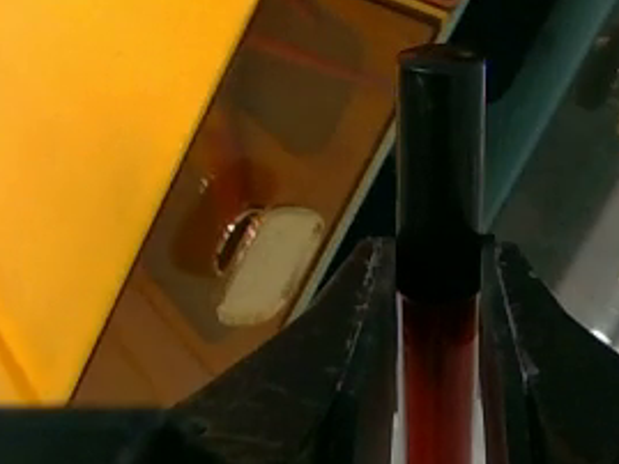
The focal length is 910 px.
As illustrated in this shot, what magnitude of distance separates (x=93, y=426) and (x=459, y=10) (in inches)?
9.16

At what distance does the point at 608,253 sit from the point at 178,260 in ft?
0.718

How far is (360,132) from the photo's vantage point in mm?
260

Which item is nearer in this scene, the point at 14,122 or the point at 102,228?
the point at 102,228

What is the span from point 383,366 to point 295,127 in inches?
5.75

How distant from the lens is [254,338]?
28.0cm

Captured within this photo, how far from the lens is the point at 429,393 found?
150 mm

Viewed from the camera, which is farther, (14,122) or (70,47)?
(14,122)

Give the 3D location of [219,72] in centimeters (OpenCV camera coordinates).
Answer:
(-2.1, -3.9, 22.0)

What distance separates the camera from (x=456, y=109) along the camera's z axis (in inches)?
5.18

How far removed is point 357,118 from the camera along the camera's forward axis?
0.256 m

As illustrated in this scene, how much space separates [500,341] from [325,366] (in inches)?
0.80

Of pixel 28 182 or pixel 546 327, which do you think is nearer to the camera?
pixel 546 327

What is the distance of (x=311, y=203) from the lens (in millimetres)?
264

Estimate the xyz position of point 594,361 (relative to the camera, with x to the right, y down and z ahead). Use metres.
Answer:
(0.028, 0.013, 0.089)

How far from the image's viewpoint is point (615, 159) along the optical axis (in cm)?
37.9

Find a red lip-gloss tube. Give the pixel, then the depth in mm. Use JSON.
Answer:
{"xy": [445, 157], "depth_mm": 134}

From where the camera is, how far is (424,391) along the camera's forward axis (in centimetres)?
15.0
